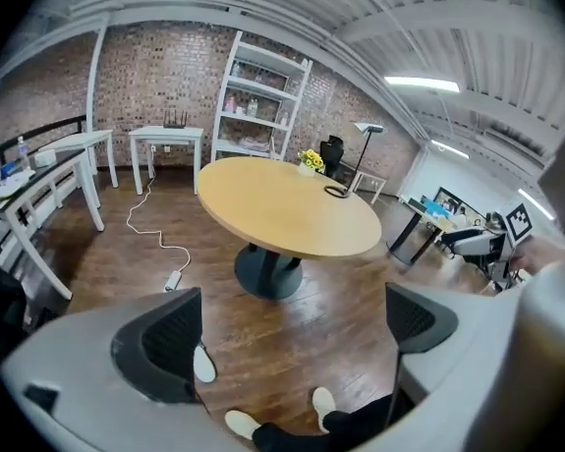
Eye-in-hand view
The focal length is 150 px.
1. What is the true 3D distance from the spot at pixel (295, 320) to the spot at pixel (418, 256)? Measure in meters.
2.293 m
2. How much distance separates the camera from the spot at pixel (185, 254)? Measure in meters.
1.241 m
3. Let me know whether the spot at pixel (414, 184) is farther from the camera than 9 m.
no
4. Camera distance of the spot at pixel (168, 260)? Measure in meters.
1.132 m
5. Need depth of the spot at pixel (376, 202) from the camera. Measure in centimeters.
404.5 cm
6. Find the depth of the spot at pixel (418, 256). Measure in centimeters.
189.0 cm
